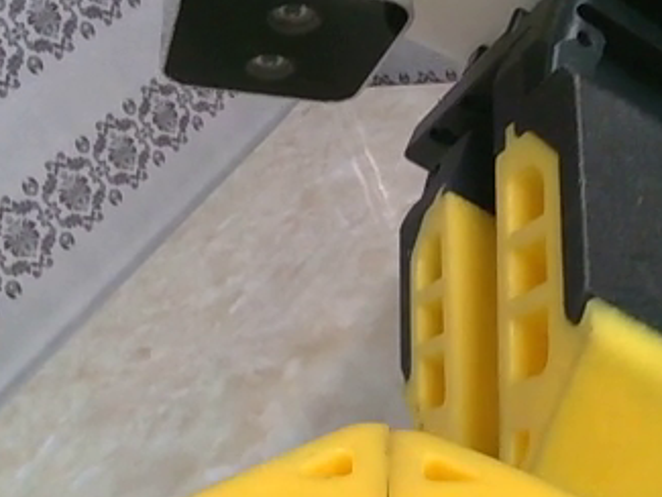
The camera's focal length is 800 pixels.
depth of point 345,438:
3.5 inches.
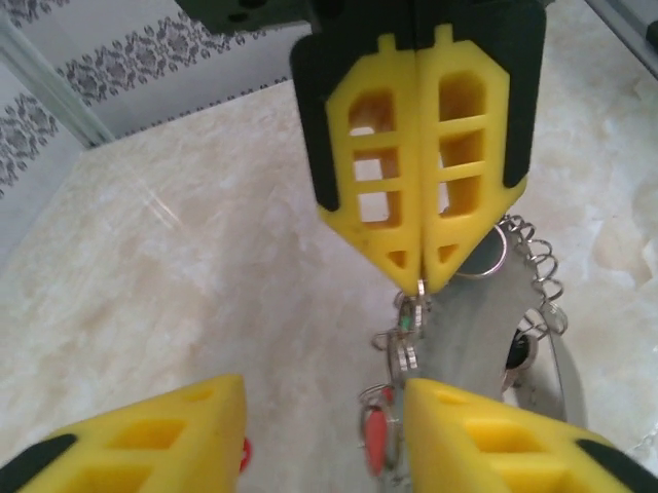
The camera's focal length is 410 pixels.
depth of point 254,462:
9.1 inches.
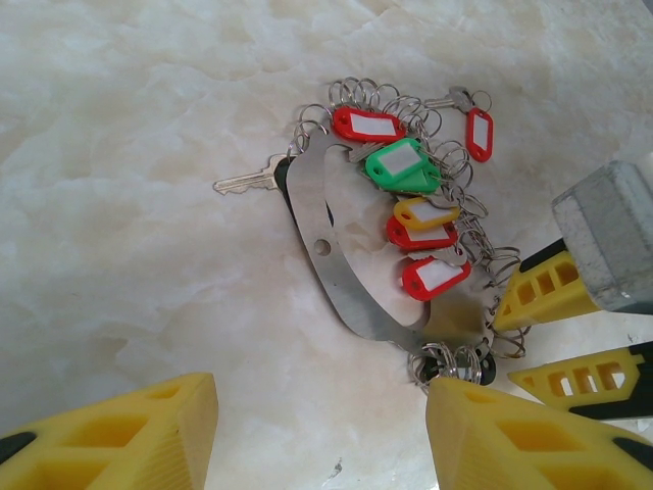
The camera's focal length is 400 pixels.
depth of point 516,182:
11.8 inches.
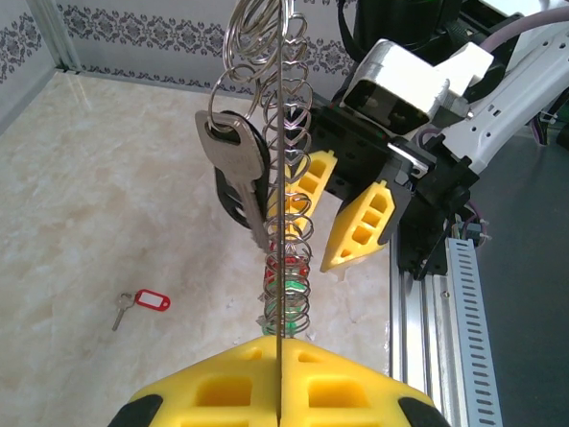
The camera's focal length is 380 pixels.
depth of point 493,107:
18.2 inches.
